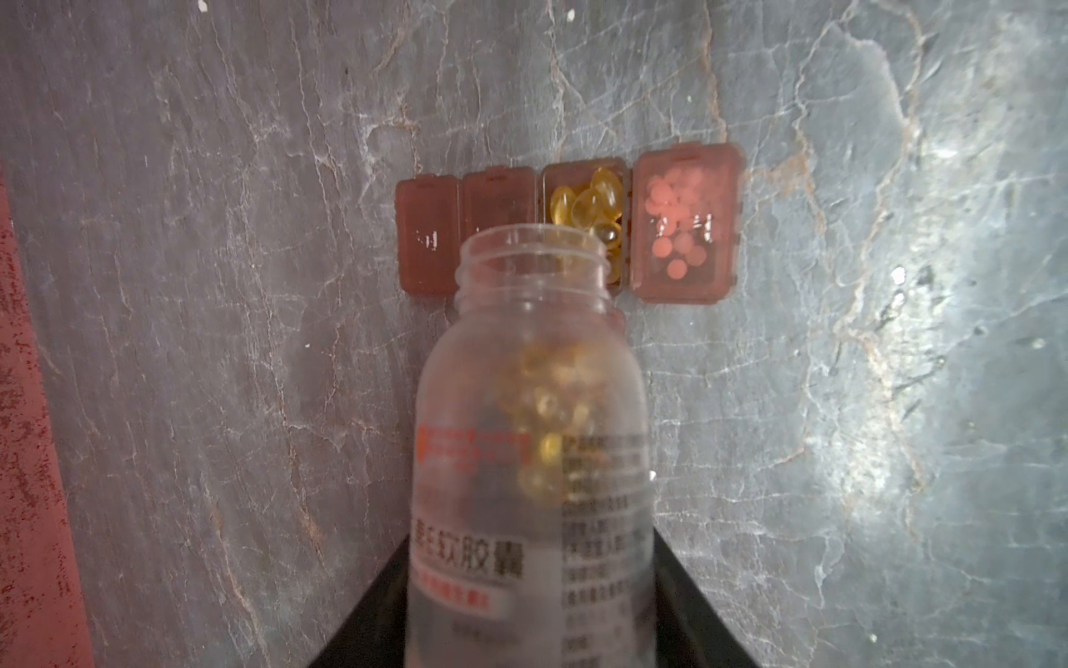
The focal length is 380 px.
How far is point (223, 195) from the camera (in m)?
0.210
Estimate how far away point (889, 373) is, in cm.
11.1
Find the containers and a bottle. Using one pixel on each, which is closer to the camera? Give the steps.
Containers: at (427, 231), depth ≈ 13.6 cm
Bottle: at (529, 462), depth ≈ 6.0 cm
Depths: 6.0 < 13.6
Closer: bottle
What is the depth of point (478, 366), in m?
0.067
